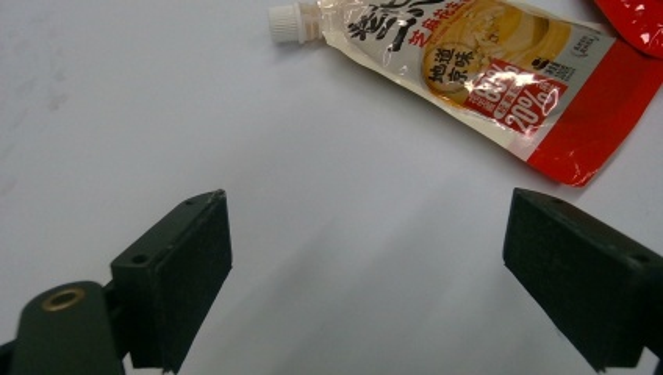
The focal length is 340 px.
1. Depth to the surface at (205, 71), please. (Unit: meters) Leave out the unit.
0.189
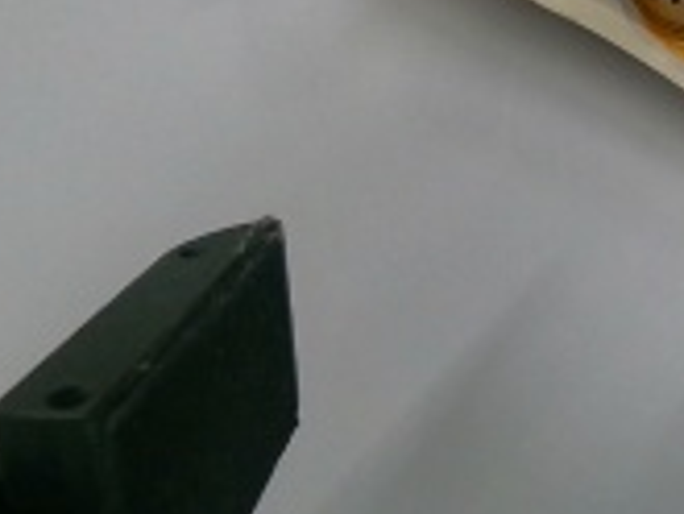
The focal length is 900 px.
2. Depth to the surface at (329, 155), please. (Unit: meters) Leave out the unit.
0.151
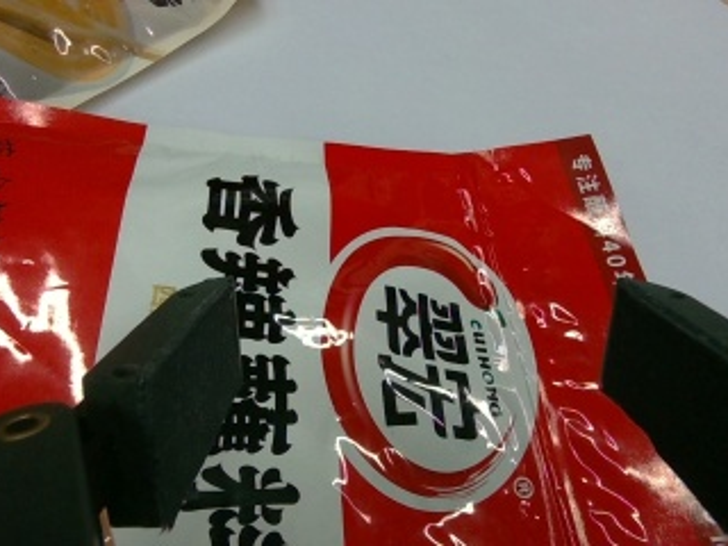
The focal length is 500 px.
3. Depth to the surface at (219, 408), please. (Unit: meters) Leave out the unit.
0.086
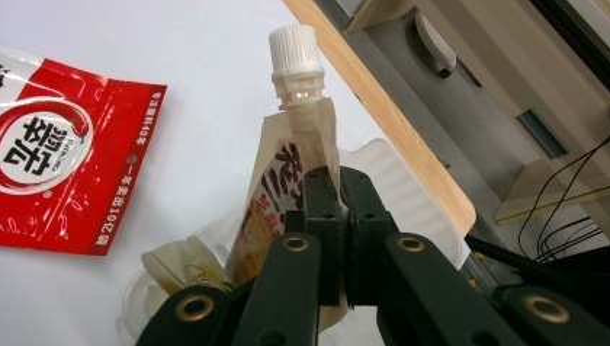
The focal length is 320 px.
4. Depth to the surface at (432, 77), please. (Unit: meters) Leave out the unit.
1.723
